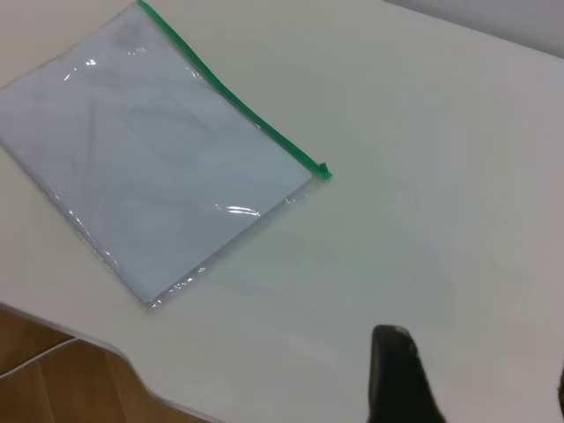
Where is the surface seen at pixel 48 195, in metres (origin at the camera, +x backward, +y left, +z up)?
(-0.493, 0.209, 0.019)

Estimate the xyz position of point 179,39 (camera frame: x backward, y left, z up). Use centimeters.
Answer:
(-60.6, 11.0, 19.9)

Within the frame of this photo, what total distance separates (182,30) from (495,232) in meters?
0.405

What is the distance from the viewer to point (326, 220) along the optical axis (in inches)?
19.98

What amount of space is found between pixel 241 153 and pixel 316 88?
125 millimetres

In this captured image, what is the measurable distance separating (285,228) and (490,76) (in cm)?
32.7

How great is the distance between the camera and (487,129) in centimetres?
58.7

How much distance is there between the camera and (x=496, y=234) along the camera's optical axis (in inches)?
20.39

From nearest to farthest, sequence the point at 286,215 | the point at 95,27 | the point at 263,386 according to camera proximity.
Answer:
the point at 263,386
the point at 286,215
the point at 95,27

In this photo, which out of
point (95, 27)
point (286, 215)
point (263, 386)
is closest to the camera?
point (263, 386)

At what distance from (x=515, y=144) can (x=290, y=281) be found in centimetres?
30.0

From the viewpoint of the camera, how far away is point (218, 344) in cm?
43.6

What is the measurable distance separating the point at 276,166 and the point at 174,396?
23.6cm

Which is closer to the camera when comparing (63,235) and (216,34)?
(63,235)

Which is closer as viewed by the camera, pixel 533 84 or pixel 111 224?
pixel 111 224

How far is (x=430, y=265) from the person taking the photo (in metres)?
0.494

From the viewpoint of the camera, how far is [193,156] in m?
0.531

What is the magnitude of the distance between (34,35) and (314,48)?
0.310 meters

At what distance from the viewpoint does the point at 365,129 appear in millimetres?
570

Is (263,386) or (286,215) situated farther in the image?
(286,215)

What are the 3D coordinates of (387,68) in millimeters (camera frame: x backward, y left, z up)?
(-622, -127, 171)

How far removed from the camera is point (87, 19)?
613 mm

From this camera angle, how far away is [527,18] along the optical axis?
0.655 metres
